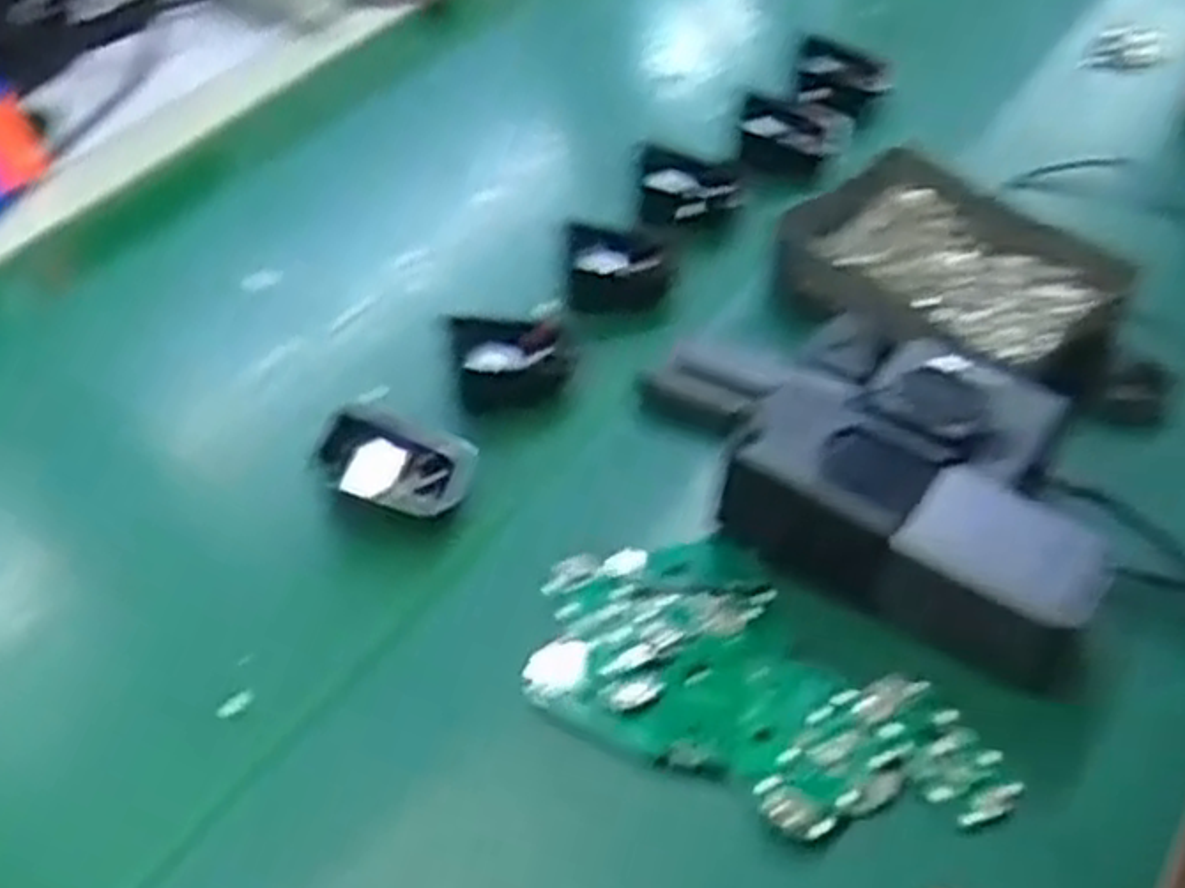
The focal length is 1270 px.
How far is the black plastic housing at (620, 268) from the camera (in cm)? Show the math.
Edge pixels: (566, 266), (673, 266)
True size ≈ 5.9 cm
Apparent size = 673 − 566 = 107 px
Depth = focal length × true size / apparent size = 1270 × 5.9 / 107 = 70.0 cm
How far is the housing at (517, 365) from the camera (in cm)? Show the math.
Edge pixels: (454, 362), (573, 362)
True size ≈ 6.2 cm
Apparent size = 573 − 454 = 119 px
Depth = focal length × true size / apparent size = 1270 × 6.2 / 119 = 66.2 cm
